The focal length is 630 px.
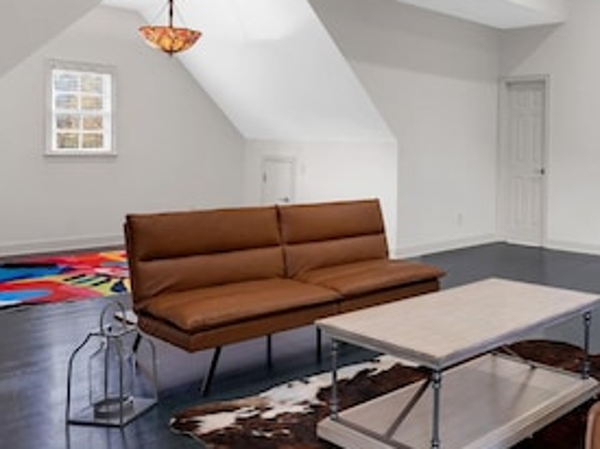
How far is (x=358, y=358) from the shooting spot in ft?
12.6

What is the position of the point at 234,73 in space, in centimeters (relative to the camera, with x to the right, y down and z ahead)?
(-73, -182, 776)

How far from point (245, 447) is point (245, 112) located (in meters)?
6.15

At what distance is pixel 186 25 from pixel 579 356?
5.73 metres

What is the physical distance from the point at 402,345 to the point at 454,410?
0.57 meters

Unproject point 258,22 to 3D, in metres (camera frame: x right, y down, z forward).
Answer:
(-0.40, -2.08, 6.61)

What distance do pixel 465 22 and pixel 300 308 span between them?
4.96m

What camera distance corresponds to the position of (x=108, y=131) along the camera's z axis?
828 cm

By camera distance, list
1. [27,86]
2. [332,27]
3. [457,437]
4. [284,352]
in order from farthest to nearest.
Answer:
[27,86] > [332,27] > [284,352] > [457,437]

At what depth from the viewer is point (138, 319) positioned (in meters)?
3.68

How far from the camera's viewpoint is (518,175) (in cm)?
752

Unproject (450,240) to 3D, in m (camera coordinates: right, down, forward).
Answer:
(1.77, 0.20, 7.29)

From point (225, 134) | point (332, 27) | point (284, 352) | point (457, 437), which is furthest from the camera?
point (225, 134)

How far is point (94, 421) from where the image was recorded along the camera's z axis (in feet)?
10.6

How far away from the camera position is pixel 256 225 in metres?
4.03

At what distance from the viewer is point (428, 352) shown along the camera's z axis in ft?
7.84

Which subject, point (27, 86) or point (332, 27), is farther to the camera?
point (27, 86)

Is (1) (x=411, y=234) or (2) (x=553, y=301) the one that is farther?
(1) (x=411, y=234)

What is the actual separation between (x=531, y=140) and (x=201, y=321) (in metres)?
5.43

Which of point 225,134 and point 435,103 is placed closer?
point 435,103

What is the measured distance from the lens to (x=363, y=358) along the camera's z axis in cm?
382

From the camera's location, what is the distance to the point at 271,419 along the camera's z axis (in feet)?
10.1

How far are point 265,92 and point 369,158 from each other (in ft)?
5.15
